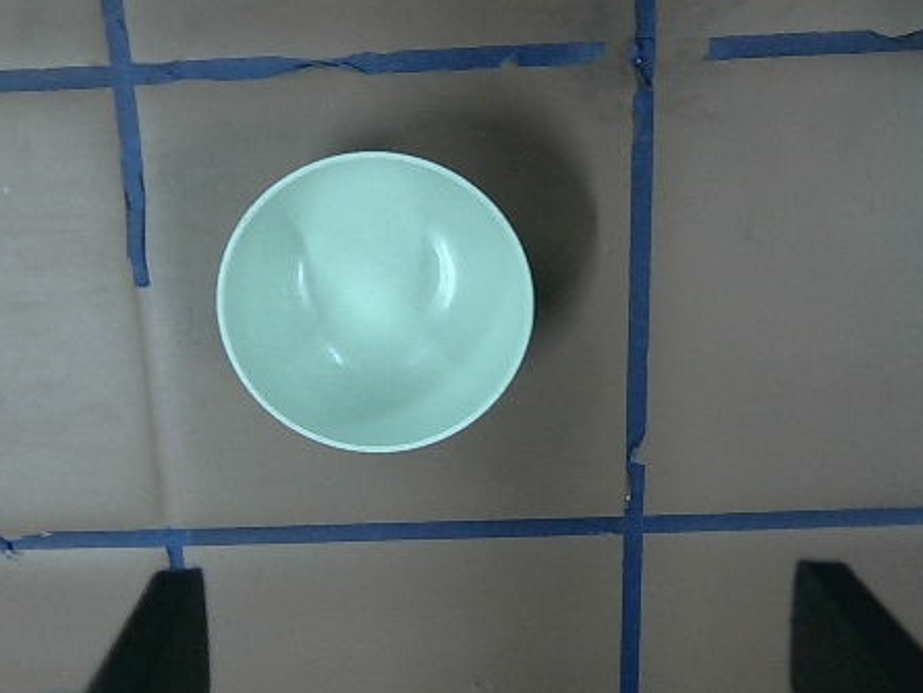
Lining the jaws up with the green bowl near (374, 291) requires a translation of 1.4 in left and 0.0 in up.
